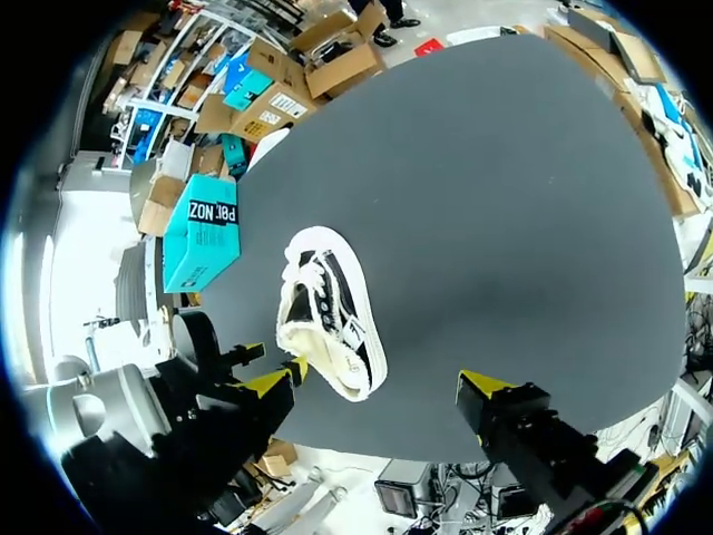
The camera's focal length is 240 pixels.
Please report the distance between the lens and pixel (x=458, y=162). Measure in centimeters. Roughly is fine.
I'd say 27 centimeters.
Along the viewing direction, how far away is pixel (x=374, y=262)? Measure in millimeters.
Maybe 335 millimeters.
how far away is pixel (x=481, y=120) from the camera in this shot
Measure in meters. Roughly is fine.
Its depth is about 0.25 meters.
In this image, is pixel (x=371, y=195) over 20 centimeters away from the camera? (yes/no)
yes
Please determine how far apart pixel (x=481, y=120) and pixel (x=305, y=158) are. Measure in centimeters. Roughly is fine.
My estimate is 33 centimeters.
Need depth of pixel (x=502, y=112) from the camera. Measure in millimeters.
Somewhere near 229 millimeters.
